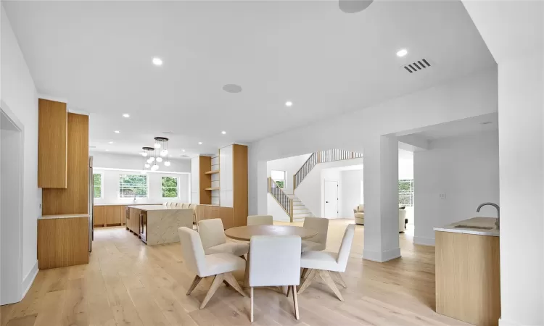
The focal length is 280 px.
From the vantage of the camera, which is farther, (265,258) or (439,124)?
(439,124)

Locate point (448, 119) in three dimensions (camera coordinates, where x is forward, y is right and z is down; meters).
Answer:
(3.87, 2.41, -0.59)

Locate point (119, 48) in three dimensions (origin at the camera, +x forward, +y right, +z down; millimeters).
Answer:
(2908, -1569, -1181)

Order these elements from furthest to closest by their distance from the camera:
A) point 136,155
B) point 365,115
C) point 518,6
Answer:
point 136,155 → point 365,115 → point 518,6

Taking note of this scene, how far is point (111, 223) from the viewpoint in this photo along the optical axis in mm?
10016

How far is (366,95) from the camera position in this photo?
4379mm

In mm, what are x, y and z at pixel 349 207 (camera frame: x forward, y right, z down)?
(13266, 3655, 2091)

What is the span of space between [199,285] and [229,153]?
5.43 meters

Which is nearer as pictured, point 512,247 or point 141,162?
point 512,247

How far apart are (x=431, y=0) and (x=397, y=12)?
0.25m

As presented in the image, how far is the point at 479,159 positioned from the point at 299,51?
15.9ft

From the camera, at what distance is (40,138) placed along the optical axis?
429 centimetres

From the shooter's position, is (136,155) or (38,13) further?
(136,155)

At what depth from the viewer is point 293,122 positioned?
6008 mm

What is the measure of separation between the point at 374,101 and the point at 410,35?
2.01 metres

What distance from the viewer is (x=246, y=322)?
8.55 ft

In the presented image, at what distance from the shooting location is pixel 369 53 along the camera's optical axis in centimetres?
309

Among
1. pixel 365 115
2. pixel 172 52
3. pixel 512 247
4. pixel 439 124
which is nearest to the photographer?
pixel 512 247

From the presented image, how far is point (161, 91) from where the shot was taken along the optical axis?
418cm

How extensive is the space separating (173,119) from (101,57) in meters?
2.66

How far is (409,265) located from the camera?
4566 mm

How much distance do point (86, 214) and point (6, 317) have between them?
2.51 m

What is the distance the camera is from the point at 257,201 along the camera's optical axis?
8.20 m
